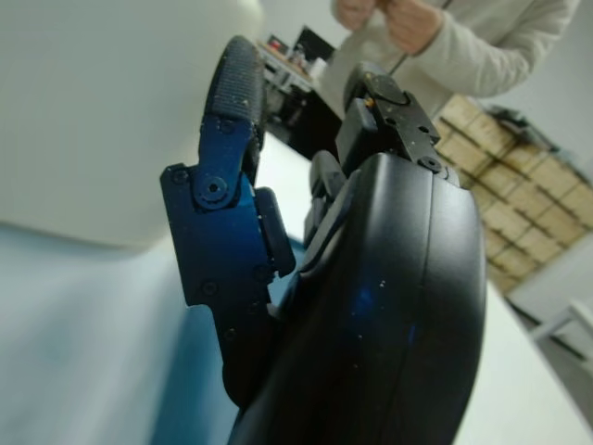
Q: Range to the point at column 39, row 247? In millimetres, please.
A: Roughly 161 millimetres from the viewpoint.
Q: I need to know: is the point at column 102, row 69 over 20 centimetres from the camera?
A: no
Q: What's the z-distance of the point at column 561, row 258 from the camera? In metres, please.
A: Looks like 2.937 metres.
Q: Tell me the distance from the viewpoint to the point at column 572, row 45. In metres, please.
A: It's roughly 2.633 metres from the lens.
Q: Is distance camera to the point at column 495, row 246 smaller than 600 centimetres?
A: yes
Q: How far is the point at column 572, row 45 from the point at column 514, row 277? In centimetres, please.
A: 246.6 centimetres or so.
